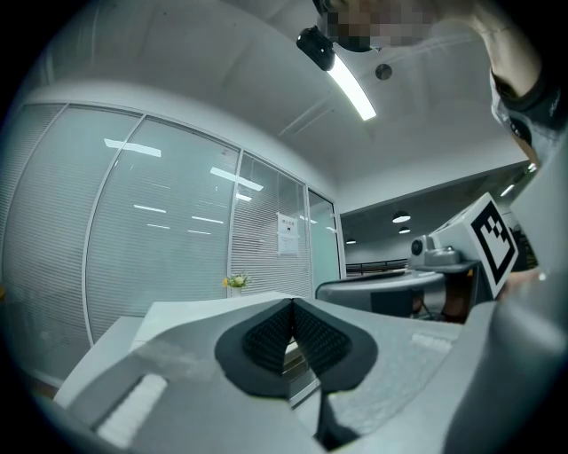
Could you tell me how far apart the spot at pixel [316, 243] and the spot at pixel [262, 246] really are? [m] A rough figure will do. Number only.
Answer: 0.99
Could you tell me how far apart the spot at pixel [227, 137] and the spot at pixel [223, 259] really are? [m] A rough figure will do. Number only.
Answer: 1.27
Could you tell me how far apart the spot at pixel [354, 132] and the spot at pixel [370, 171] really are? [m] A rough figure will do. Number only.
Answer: 0.82
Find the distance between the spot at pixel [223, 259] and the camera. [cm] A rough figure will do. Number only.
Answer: 103
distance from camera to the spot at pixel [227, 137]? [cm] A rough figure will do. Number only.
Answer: 123
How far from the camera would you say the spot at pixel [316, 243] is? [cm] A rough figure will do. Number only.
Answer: 201
